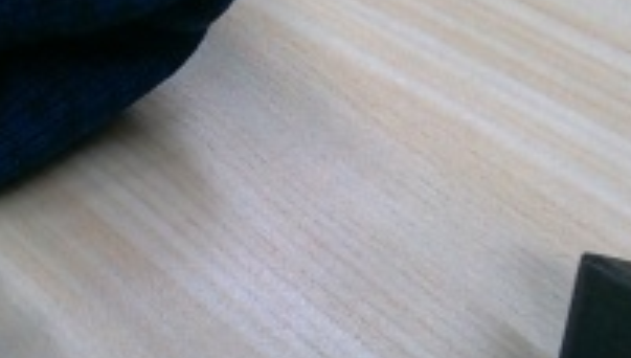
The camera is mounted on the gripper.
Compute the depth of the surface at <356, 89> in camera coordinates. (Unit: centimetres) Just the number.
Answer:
13.1
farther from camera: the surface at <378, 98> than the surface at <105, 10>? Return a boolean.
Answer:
True
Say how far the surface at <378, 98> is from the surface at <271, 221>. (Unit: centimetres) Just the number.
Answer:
3.3
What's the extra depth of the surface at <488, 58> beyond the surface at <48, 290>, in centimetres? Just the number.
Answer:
3.9
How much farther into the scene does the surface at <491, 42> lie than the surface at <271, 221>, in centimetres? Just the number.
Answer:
2.8
